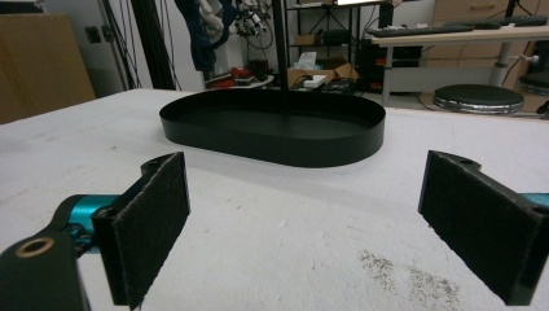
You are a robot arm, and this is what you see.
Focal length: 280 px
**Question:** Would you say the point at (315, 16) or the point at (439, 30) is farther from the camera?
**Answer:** The point at (315, 16), it's more distant.

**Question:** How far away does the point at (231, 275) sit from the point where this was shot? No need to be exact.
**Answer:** It's about 16 centimeters away.

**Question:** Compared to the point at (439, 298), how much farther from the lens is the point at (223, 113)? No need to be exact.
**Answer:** Roughly 30 centimeters farther from the camera.

